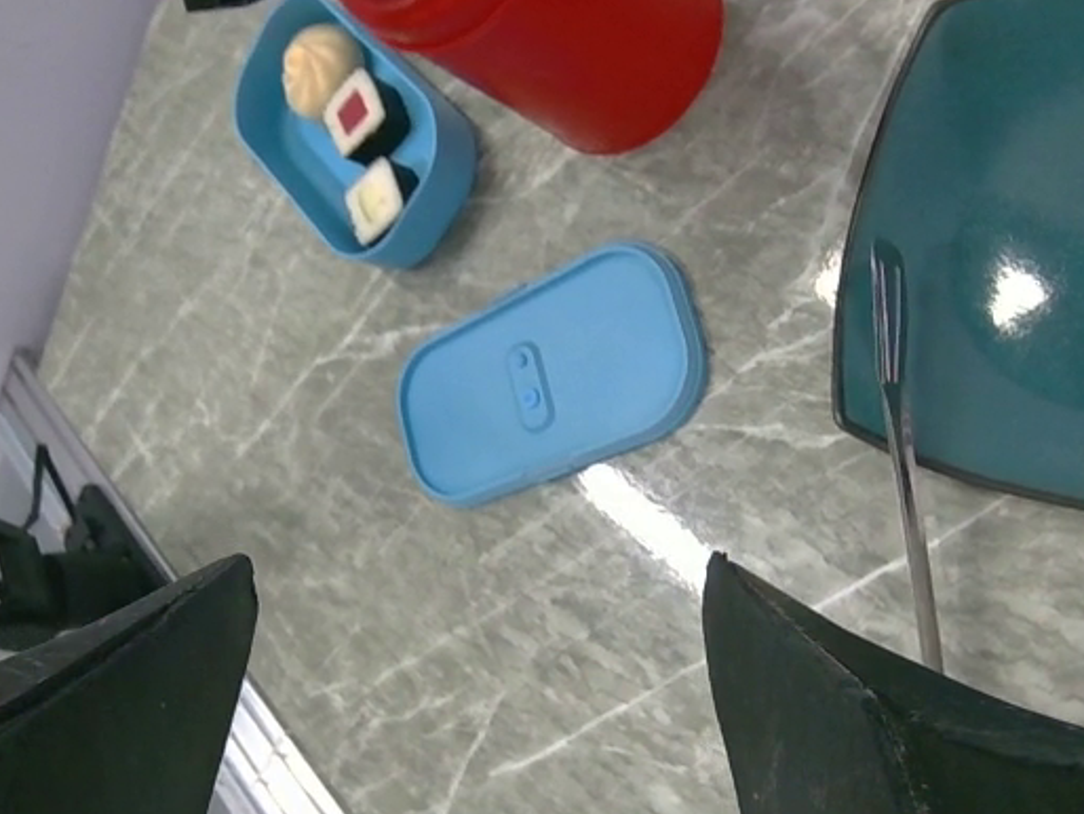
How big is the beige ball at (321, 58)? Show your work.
Real span ≈ 5.5 cm
Endpoints: (287, 100), (345, 30)
Span in pixels = √((345 - 287)² + (100 - 30)²) = 91 px
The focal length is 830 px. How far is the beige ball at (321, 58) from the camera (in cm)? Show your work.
Depth = focal length · real span / span in pixels = 830 · 5.5 / 91 = 50.2 cm
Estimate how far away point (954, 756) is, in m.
0.066
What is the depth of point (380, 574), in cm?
51.6
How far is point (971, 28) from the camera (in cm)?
30.6
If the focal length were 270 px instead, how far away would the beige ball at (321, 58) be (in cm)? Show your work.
Depth = focal length · real span / span in pixels = 270 · 5.5 / 91 = 16.3 cm
